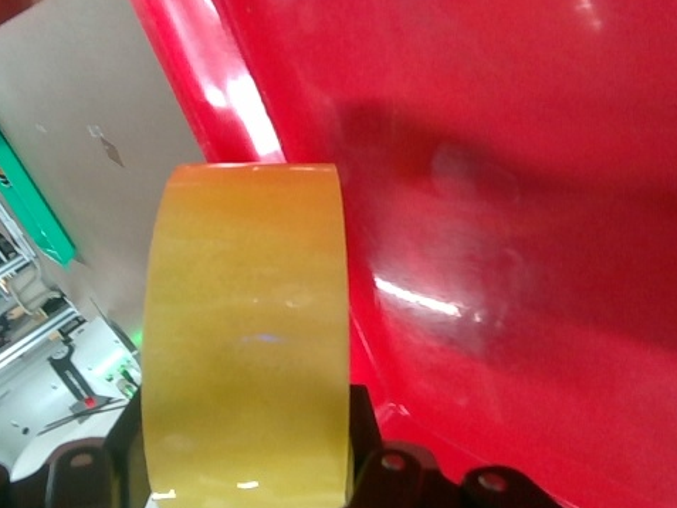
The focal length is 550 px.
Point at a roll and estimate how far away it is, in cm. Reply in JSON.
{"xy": [247, 304], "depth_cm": 12.5}
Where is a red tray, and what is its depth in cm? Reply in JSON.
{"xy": [508, 48], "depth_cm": 14.8}
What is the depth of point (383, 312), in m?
0.283
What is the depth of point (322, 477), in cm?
12.3
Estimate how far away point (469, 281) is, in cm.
21.7
